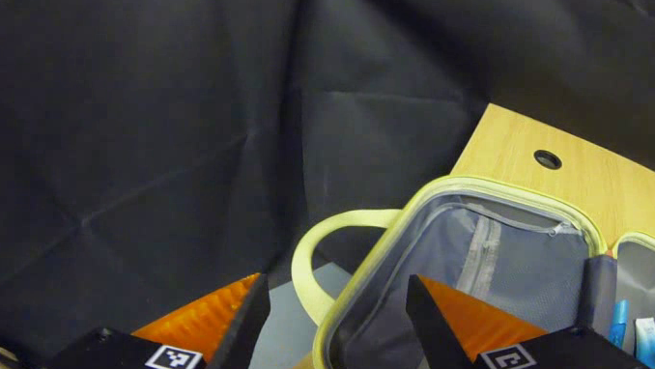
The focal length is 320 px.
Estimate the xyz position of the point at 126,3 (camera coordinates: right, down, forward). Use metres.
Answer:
(-0.298, -0.281, 0.300)

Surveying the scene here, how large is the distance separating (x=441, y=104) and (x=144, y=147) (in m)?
0.606

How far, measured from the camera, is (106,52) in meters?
0.326

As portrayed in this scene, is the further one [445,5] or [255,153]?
[255,153]

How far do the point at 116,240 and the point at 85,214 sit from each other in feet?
0.311

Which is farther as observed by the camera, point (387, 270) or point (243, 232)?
point (243, 232)

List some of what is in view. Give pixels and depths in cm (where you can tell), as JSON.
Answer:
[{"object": "suitcase", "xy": [387, 248], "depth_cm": 25.7}, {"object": "bottle", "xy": [619, 324]}]

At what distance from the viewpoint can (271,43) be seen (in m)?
0.536

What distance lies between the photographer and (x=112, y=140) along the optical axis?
0.409 m

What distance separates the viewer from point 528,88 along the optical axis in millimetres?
479

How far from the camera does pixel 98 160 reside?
1.323 ft

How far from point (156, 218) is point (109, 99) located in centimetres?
28.3

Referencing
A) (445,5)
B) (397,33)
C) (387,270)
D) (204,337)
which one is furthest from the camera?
(397,33)

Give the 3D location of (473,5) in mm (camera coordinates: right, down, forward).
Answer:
(255, -344, 405)

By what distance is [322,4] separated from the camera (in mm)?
537

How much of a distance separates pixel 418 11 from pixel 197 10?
39.9 cm

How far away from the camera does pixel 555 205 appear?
286 mm

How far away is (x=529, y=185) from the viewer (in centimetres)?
41.3
